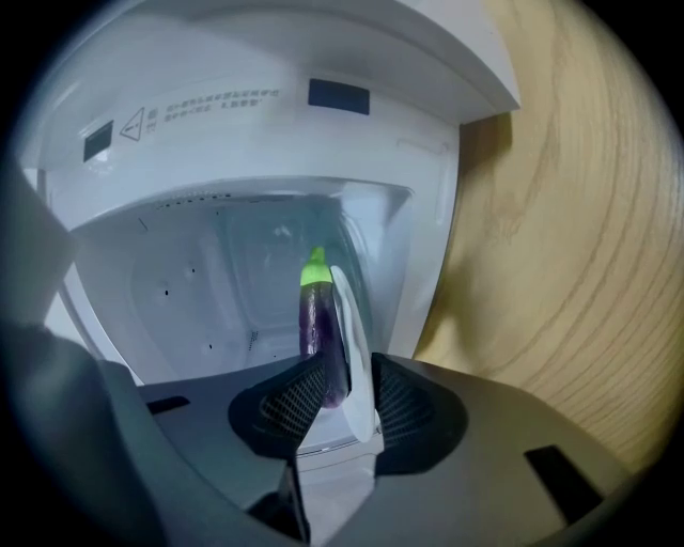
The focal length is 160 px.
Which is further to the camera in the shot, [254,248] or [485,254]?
[254,248]

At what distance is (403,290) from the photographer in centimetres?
8.5

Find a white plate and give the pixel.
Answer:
(352,332)

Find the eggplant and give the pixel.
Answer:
[317,332]

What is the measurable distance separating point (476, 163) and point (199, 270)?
1.071 ft

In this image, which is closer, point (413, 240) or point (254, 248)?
point (413, 240)

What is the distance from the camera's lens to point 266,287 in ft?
0.995

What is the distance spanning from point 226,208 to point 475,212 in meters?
0.313

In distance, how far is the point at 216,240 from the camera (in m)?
0.226

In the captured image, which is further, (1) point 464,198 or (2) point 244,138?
(1) point 464,198

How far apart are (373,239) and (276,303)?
0.283 metres

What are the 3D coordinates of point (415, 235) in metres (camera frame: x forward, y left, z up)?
(0.074, -0.034, 0.018)

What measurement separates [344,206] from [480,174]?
115mm

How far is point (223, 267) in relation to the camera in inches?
9.78

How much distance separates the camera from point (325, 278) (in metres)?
0.132

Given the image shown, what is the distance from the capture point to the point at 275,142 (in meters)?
0.042

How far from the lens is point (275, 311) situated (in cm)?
32.8

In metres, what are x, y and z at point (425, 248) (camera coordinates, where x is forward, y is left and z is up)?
(0.079, -0.043, 0.013)

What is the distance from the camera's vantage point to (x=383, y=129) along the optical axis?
5.0 centimetres
